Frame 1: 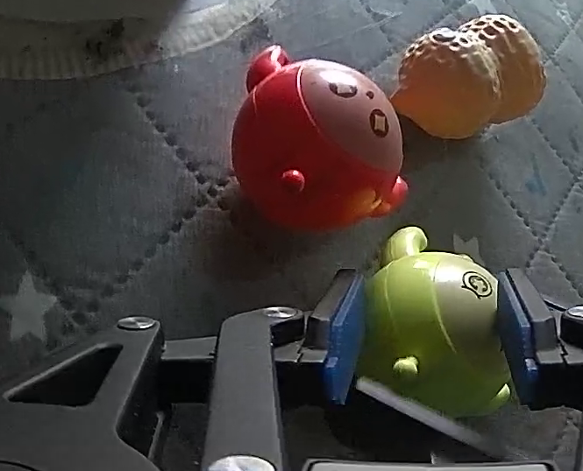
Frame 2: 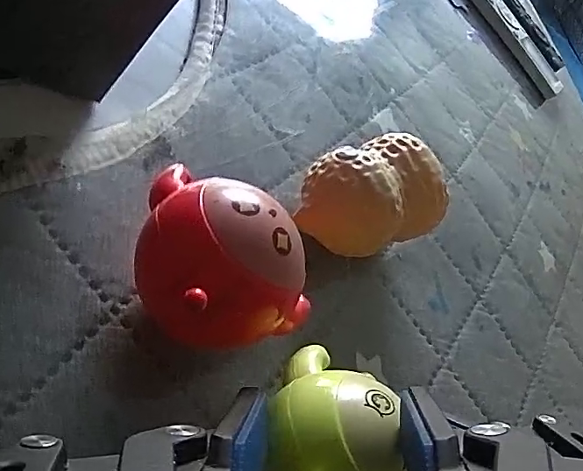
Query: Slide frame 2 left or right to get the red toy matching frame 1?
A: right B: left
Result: A: right
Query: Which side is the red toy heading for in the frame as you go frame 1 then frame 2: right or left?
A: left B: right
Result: A: left
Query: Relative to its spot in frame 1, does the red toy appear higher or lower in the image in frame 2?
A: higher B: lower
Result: B: lower
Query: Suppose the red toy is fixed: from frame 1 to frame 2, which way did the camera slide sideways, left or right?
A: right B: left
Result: A: right
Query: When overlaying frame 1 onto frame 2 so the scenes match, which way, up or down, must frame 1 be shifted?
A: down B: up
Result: A: down
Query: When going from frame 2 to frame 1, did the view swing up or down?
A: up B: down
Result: B: down
